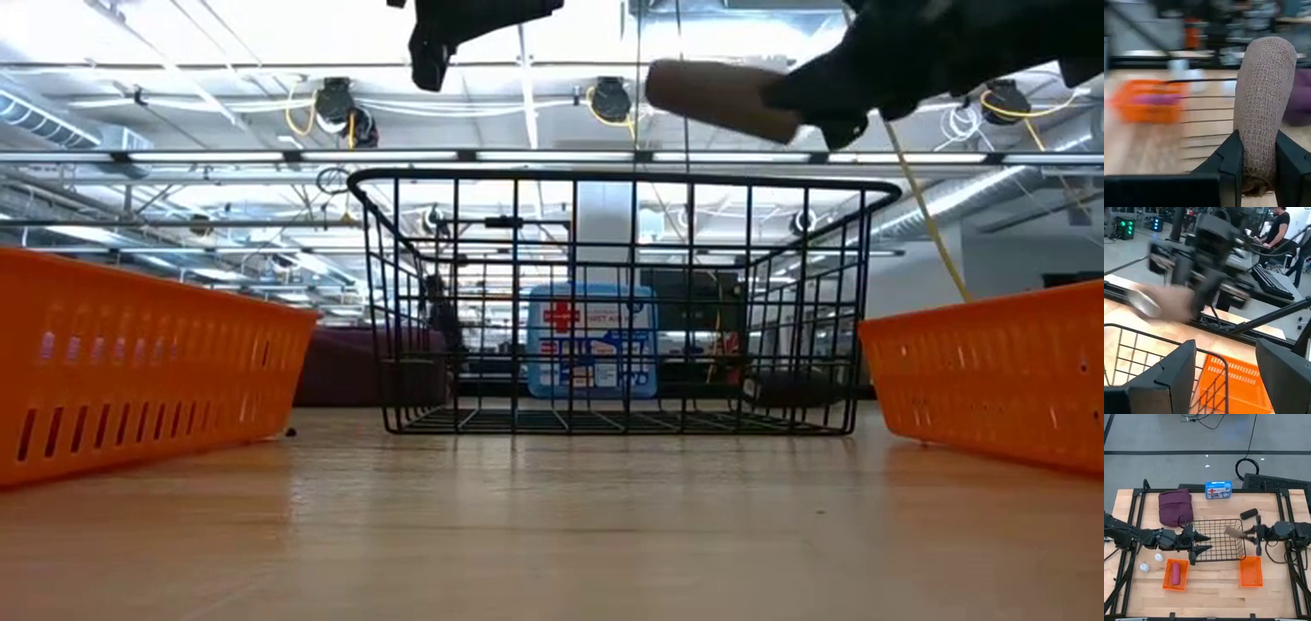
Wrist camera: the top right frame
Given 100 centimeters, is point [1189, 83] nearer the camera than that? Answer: yep
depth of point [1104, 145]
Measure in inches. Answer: 15.6 inches
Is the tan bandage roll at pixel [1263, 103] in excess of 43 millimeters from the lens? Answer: yep
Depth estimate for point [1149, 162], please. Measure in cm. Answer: 35.6 centimeters
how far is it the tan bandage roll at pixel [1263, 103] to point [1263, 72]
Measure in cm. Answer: 2.1 centimeters
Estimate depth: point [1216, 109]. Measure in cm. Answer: 47.7 centimeters
